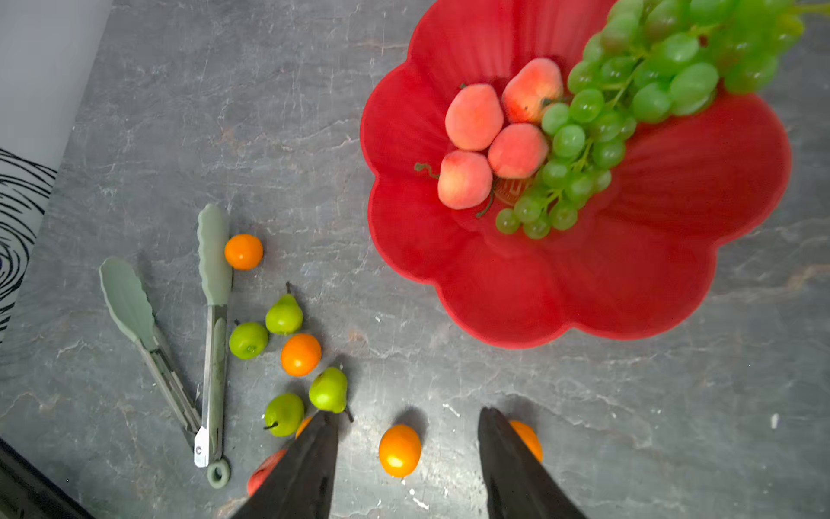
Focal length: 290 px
If a loop walks image rows from top to bottom, which of the scattered fruit @ (399, 449) or the peach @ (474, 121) does it hit first?
the peach
Suppose the red fruit bowl @ (615, 278) gets nudged to the right in the picture; would it end up more centred?
no
